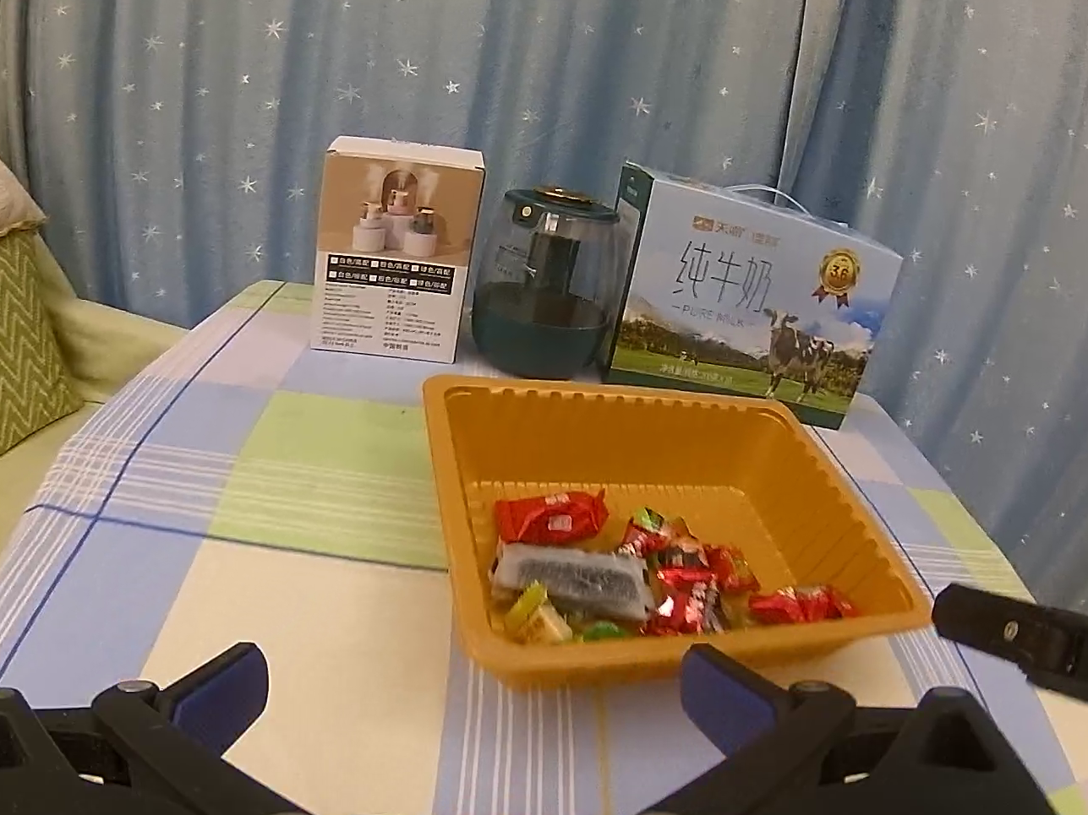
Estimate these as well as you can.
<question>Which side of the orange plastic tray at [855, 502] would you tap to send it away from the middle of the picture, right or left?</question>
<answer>left</answer>
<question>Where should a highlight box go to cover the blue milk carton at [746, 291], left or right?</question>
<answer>right</answer>
